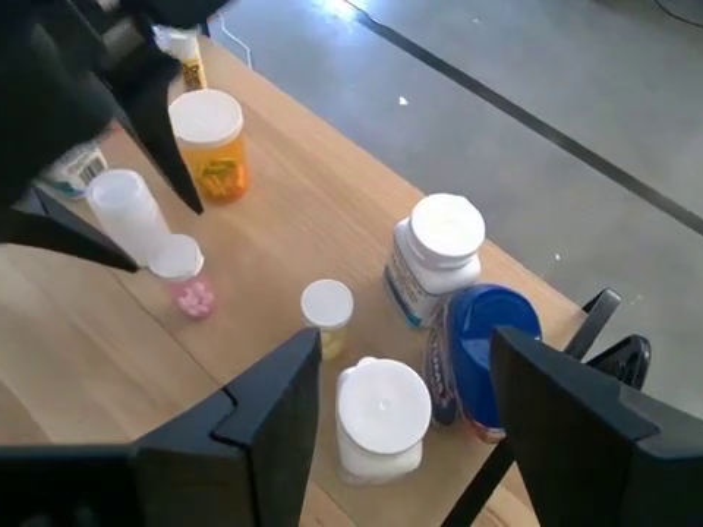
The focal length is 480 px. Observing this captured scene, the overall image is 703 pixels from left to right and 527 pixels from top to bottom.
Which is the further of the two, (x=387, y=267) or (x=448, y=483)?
(x=387, y=267)

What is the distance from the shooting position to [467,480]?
0.826 feet

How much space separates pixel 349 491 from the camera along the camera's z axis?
254 mm

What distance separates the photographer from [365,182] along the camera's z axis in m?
0.360

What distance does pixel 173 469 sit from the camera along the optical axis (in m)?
0.039

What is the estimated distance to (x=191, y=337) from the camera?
29.0 cm

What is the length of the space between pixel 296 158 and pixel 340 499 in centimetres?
24.0

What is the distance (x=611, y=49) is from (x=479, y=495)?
245.2 cm

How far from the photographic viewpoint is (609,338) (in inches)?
54.89

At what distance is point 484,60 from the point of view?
199.0 centimetres

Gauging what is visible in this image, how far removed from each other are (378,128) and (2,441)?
5.095 feet

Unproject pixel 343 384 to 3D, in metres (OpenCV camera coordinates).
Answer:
(-0.003, 0.050, 0.198)

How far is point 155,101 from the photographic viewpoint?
245mm

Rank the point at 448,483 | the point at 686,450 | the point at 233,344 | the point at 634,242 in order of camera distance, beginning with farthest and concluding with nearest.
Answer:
the point at 634,242 > the point at 233,344 > the point at 448,483 > the point at 686,450

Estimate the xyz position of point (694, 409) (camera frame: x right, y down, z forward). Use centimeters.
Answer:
(98.1, 41.7, 130.9)

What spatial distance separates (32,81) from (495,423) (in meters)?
0.208

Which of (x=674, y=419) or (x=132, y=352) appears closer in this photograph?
(x=674, y=419)

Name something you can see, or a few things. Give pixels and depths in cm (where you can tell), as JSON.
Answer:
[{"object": "printed label", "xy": [409, 289], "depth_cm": 26.8}, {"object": "blue jar", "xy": [485, 359]}, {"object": "white bottle", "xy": [381, 419], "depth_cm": 19.0}, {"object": "orange bottle", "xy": [208, 142], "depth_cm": 28.5}, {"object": "small yellowish white-capped bottle", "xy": [327, 311], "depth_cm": 23.9}]
